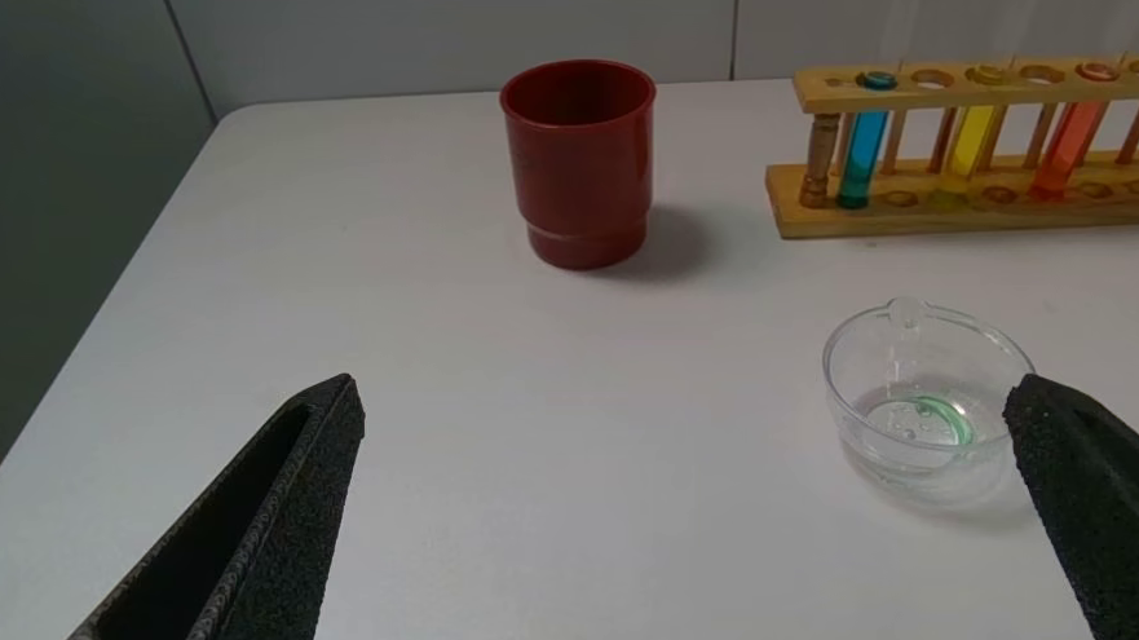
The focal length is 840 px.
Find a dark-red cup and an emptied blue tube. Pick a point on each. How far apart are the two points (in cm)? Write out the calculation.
Dark-red cup: at (573, 101), depth ≈ 47.5 cm
Emptied blue tube: at (872, 120), depth ≈ 45.7 cm
Gap across the image ≈ 16.6 cm
Depth gap = 47.5 - 45.7 = 1.8 cm
Total distance = √(gap across the image² + depth gap²) = √(16.6² + 1.8²) = 16.7 cm
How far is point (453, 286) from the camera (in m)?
0.469
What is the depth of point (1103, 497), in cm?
10.1
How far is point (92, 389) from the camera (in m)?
0.422
